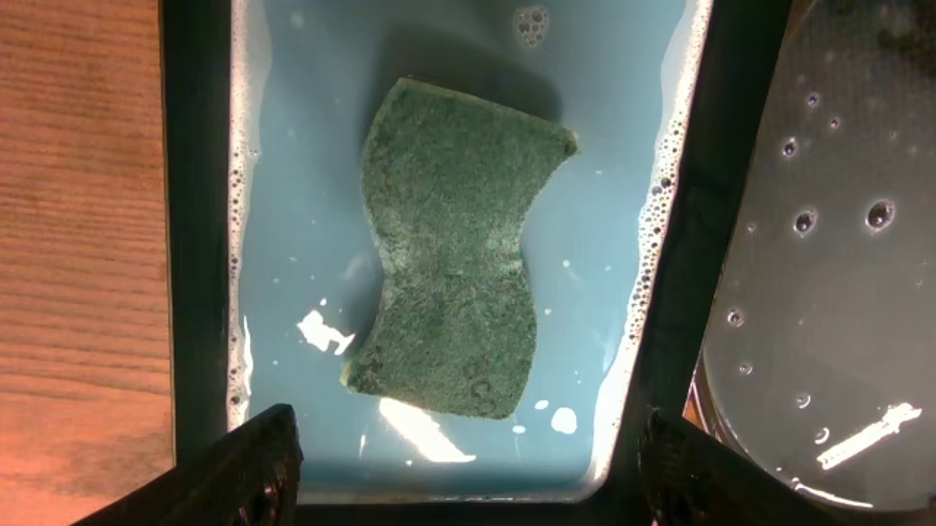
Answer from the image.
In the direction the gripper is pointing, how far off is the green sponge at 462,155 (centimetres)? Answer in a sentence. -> To be level with the green sponge at 462,155, the gripper must still advance 8.5 cm.
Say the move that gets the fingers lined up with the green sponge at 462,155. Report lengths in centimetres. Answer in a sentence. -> To center the green sponge at 462,155 on the tool axis, the gripper moves 0.2 cm left and 3.5 cm up.
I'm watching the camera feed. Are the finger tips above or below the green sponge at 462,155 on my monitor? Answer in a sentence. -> The finger tips appear below the green sponge at 462,155 in the 2D image.
